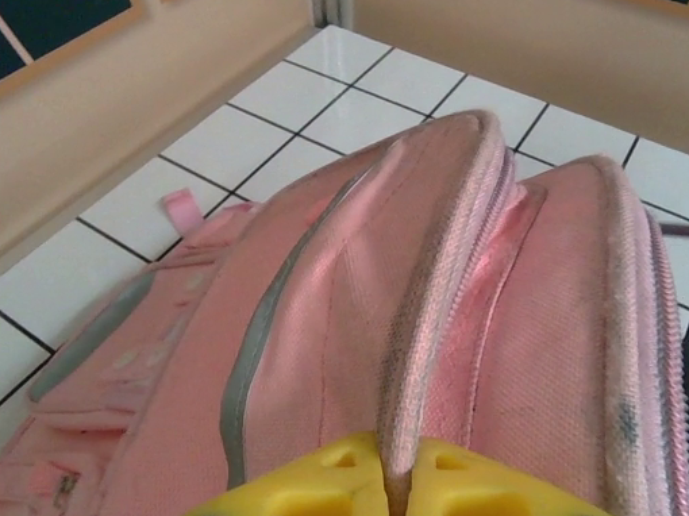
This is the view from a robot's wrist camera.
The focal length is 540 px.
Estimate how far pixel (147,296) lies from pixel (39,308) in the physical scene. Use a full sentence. The distance separating pixel (39,308) and pixel (147,296) is roughly 9.5 centimetres.
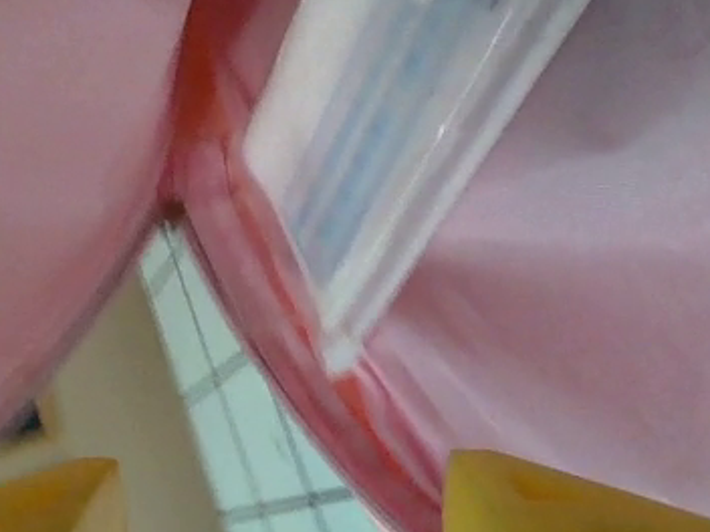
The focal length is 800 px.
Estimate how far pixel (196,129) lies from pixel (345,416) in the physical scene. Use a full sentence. The distance separating pixel (345,416) and pixel (196,129) is roughly 11.3 centimetres.
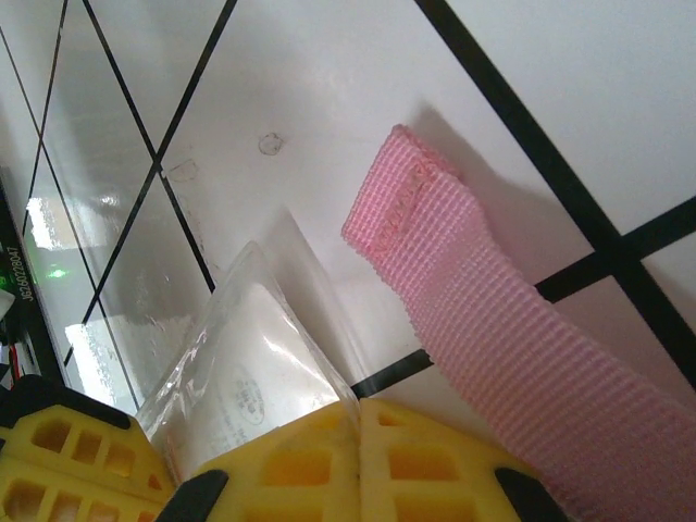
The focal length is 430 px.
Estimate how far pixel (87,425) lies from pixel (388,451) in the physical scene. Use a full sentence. The distance separating pixel (388,451) and pixel (87,425) is roughly 12.3 centimetres.
